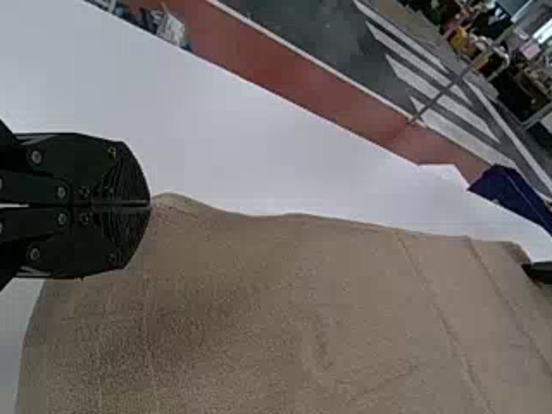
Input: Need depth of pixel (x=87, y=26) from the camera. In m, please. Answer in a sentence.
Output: The image puts pixel (x=87, y=26) at a depth of 0.399 m.
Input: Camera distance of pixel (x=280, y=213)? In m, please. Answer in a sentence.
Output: The camera depth at pixel (x=280, y=213) is 0.392 m.
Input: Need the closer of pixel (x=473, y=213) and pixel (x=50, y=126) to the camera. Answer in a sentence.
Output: Of pixel (x=50, y=126) and pixel (x=473, y=213), the one nearer the lens is pixel (x=50, y=126).
